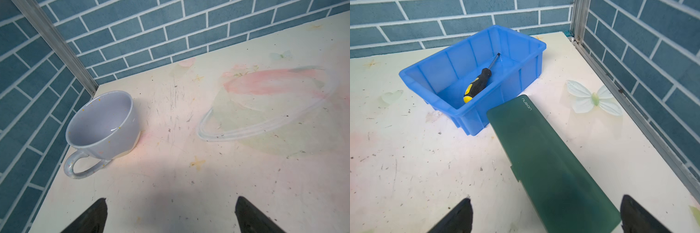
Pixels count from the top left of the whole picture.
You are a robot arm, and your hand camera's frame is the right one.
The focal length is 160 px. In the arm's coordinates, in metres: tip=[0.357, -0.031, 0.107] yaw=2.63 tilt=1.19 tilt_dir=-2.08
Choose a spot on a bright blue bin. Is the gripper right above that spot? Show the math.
Bright blue bin: pixel (471, 116)
Where the gripper would land: (540, 224)
Error right in the image ~ -0.097 m
Error up in the image ~ 0.113 m
Image right, in the arm's axes = (cos(yaw), sin(yaw)) = (cos(2.63), sin(2.63)) = (-0.872, 0.490)
Image up, in the arm's axes = (-sin(yaw), cos(yaw)) = (-0.490, -0.872)
Move = error right * image right + error up * image up = -0.097 * (-0.872, 0.490) + 0.113 * (-0.490, -0.872) = (0.029, -0.146) m
Target = tip + move = (0.357, -0.031) + (0.029, -0.146) = (0.386, -0.177) m
Length of the move = sqrt(0.029**2 + (-0.146)**2) = 0.149 m
Lined up (within 0.02 m)? 0.149 >= 0.02, so no
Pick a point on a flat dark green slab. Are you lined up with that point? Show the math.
Flat dark green slab: pixel (546, 162)
Where the gripper would land: (540, 224)
Error right in the image ~ 0.007 m
Error up in the image ~ 0.061 m
Image right, in the arm's axes = (cos(yaw), sin(yaw)) = (cos(2.63), sin(2.63)) = (-0.872, 0.490)
Image up, in the arm's axes = (-sin(yaw), cos(yaw)) = (-0.490, -0.872)
Move = error right * image right + error up * image up = 0.007 * (-0.872, 0.490) + 0.061 * (-0.490, -0.872) = (-0.036, -0.050) m
Target = tip + move = (0.357, -0.031) + (-0.036, -0.050) = (0.321, -0.081) m
Length of the move = sqrt((-0.036)**2 + (-0.050)**2) = 0.062 m
Lined up (within 0.02 m)? 0.062 >= 0.02, so no
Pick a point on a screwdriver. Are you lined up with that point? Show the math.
Screwdriver: pixel (477, 85)
Where the gripper would land: (540, 224)
Error right in the image ~ -0.111 m
Error up in the image ~ 0.186 m
Image right, in the arm's axes = (cos(yaw), sin(yaw)) = (cos(2.63), sin(2.63)) = (-0.872, 0.490)
Image up, in the arm's axes = (-sin(yaw), cos(yaw)) = (-0.490, -0.872)
Move = error right * image right + error up * image up = -0.111 * (-0.872, 0.490) + 0.186 * (-0.490, -0.872) = (0.006, -0.217) m
Target = tip + move = (0.357, -0.031) + (0.006, -0.217) = (0.363, -0.248) m
Length of the move = sqrt(0.006**2 + (-0.217)**2) = 0.217 m
Lined up (within 0.02 m)? 0.217 >= 0.02, so no
